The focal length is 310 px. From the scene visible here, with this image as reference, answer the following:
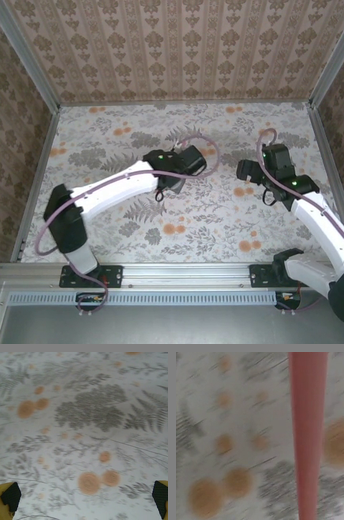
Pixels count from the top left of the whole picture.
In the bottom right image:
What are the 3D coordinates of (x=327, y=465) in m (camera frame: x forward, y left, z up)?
(0.251, -0.056, -0.025)

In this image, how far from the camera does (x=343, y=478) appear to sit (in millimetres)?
243

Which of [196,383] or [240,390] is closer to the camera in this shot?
[240,390]

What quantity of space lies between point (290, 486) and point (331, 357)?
4.54 inches

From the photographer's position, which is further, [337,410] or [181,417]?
[181,417]

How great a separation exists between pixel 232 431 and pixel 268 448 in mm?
42

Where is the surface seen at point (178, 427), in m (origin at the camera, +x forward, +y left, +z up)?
(0.331, 0.082, 0.008)

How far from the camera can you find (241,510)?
28.4cm

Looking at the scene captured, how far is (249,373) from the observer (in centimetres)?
29.9

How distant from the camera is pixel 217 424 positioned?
1.012 feet

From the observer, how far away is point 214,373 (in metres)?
0.318

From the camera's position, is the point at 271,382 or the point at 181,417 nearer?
the point at 271,382

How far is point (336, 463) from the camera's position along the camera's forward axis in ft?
0.812

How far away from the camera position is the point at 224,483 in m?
0.297

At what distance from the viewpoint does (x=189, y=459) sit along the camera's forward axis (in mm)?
320

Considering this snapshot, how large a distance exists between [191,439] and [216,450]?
0.033m

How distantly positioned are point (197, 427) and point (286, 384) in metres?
0.101

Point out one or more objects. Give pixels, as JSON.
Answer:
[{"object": "folded pink paper", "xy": [308, 399]}]
